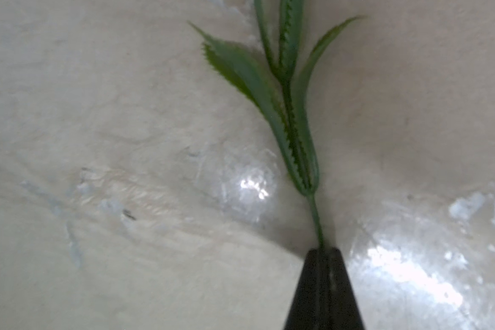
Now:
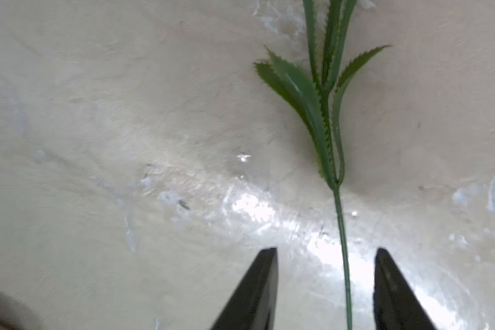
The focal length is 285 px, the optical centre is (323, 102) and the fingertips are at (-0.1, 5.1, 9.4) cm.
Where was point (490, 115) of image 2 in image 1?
out of view
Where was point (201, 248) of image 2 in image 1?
[153, 262]
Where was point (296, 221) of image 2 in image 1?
[260, 235]
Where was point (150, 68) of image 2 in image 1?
[73, 53]
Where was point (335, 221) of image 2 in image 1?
[307, 235]
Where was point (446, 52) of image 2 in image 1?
[443, 26]
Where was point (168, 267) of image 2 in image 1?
[118, 282]
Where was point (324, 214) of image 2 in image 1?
[293, 227]
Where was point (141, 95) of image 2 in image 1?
[66, 86]
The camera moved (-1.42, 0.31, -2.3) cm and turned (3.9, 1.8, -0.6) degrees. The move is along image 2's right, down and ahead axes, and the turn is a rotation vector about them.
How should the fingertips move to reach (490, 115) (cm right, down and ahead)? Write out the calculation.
Same point in image 1: out of view, so can't triangulate
Depth ≈ 10.7 cm
Right of the camera = (x - centre x) * depth / focal length = (490 - 323) * 10.7 / 285 = 6.3 cm
Down from the camera = (y - centre y) * depth / focal length = (115 - 102) * 10.7 / 285 = 0.5 cm
From the fingertips = (right, down, depth) - fingertips = (6.3, 0.5, 10.7) - (-0.1, 5.1, 9.4) = (6.4, -4.6, 1.3) cm
If I closed now, would that point be between the fingertips? no
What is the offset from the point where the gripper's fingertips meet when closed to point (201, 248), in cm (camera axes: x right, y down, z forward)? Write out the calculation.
Same point in image 1: (153, 262)
Lens distortion: small
Without the rotation = (153, 262) rotated by (-3.9, -1.8, 0.6) degrees = (131, 290)
Shift in x = 131 - 201 = -70 px
Pixels from centre = 131 - 323 = -192 px
Depth = (focal length * move right - pixels from centre * move ahead) / shift = (285 * (-1.42) - (-192) * (-2.3)) / (-70) = (-404.7 - 441.6) / (-70) = -846.3 / (-70) = 12.1 cm
Right of the camera ≈ -5.2 cm
Down from the camera ≈ 5.8 cm
From the fingertips = (right, down, depth) - fingertips = (-5.2, 5.8, 12.1) - (-0.1, 5.1, 9.4) = (-5.1, 0.7, 2.7) cm
If I closed now, would that point be between the fingertips? no
